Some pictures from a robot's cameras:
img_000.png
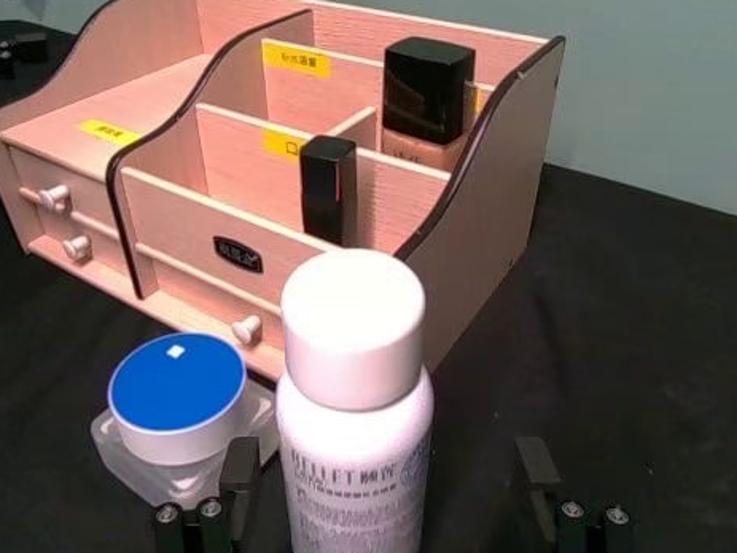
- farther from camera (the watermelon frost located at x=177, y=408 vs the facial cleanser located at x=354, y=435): the watermelon frost
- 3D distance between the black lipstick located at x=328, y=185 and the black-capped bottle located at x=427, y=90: 7 centimetres
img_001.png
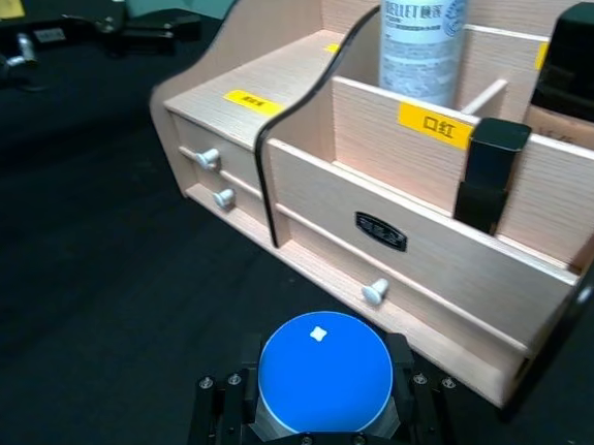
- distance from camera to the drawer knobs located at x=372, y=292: 22 centimetres
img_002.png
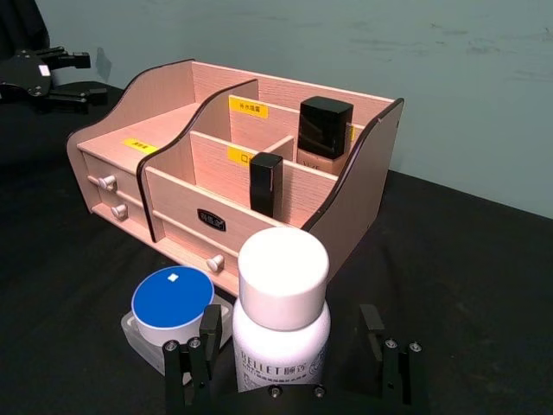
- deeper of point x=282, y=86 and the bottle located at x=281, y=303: point x=282, y=86
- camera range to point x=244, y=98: 35 centimetres
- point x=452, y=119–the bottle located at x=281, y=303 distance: 40 centimetres
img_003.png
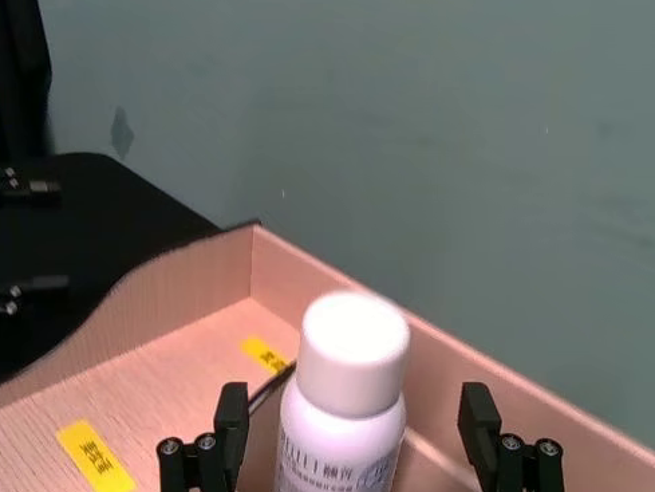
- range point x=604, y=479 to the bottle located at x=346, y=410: 12 centimetres
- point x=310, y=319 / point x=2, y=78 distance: 86 centimetres
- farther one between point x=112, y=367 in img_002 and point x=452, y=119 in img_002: point x=452, y=119 in img_002
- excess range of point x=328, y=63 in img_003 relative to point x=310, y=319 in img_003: 27 centimetres
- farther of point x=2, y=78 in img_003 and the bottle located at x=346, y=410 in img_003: point x=2, y=78 in img_003
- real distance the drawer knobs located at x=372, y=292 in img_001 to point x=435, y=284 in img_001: 4 centimetres
